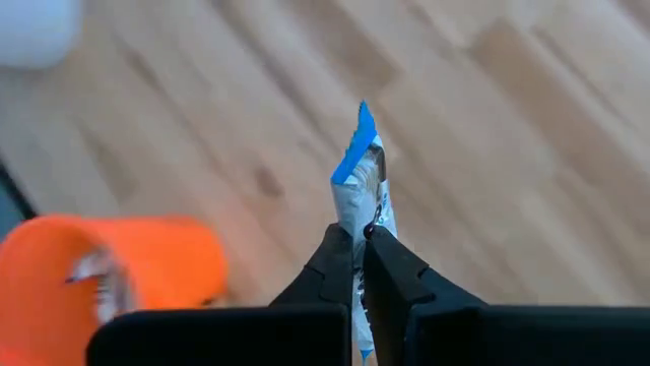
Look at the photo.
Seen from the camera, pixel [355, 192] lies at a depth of 9.7 centimetres.
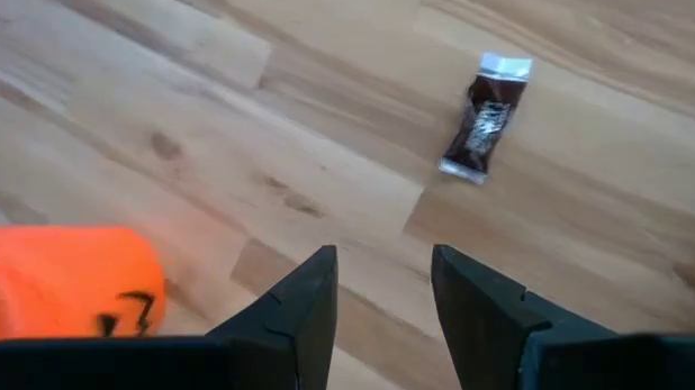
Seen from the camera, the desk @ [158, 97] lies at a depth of 30.0 centimetres.
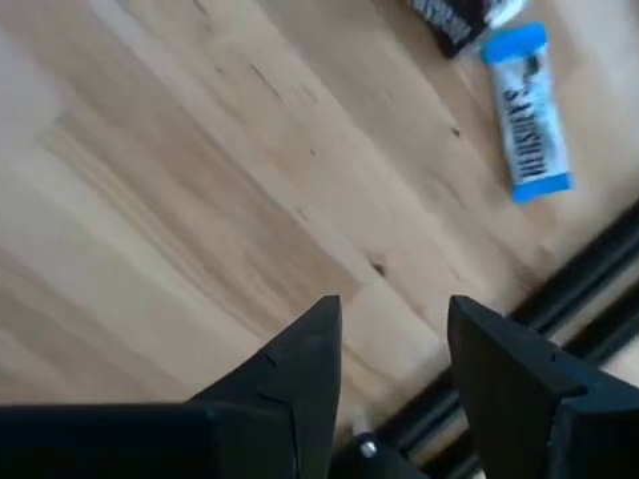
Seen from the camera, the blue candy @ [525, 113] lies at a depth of 22.4 centimetres.
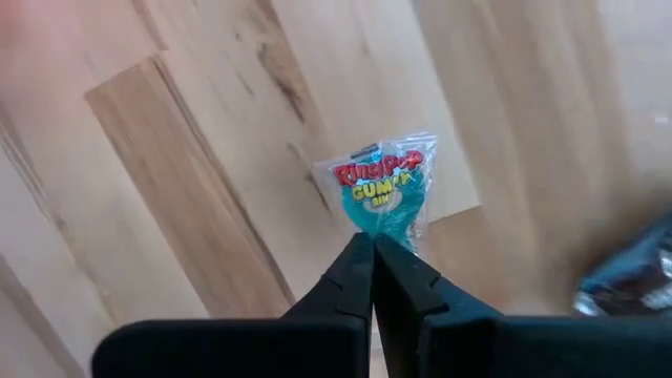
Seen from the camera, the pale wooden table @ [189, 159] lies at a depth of 14.1 centimetres.
